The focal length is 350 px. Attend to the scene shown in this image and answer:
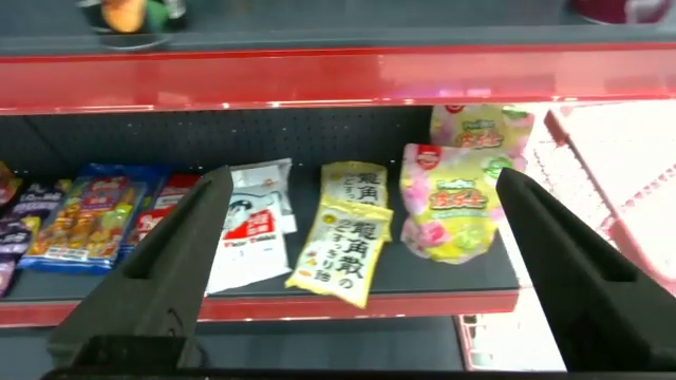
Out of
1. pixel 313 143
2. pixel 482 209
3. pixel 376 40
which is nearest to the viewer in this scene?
pixel 376 40

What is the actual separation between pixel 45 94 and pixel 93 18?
6.7cm

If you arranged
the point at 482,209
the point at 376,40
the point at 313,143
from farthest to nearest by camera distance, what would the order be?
the point at 313,143
the point at 482,209
the point at 376,40

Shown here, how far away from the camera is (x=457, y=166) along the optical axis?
1.643 ft

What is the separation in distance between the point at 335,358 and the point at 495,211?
56.8 centimetres

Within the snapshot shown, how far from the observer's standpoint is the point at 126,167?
27.98 inches

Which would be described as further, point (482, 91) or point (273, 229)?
point (273, 229)

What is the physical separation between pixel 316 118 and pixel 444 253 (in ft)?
1.090

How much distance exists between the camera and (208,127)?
0.666 metres

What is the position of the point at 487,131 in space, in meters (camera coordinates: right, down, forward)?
(0.257, -0.102, 0.590)

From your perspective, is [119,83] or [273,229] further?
[273,229]

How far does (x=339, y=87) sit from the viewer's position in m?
0.249

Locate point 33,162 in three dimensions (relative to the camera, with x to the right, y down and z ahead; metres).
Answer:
(-0.632, -0.062, 0.724)

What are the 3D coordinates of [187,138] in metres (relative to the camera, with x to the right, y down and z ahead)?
(-0.293, -0.104, 0.686)

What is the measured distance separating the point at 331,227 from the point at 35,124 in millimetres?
595

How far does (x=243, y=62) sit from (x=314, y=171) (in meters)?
0.498

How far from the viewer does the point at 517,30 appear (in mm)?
236

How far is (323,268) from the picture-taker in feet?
1.843

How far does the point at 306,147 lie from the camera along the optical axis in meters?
0.704

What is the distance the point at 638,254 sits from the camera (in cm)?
37.3

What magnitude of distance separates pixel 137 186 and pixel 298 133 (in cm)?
33.2

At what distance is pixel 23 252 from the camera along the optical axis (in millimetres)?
615

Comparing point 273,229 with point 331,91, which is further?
point 273,229
